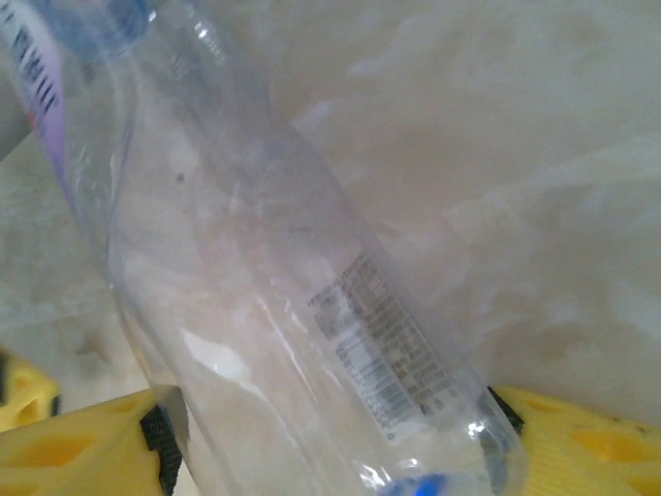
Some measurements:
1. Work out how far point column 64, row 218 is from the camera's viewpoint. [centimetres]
Roughly 19.0 centimeters
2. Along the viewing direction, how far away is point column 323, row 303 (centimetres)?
Roughly 11.9 centimeters
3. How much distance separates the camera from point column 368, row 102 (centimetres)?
Roughly 11.0 centimeters
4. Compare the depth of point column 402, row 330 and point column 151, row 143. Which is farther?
Point column 151, row 143
